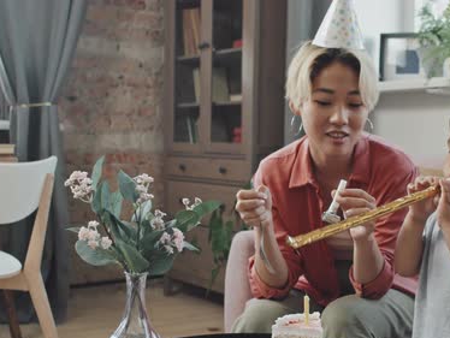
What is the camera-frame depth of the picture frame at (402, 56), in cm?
325.8
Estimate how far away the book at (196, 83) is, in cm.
373.4
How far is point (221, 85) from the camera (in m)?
3.574
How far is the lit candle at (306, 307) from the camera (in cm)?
129.1
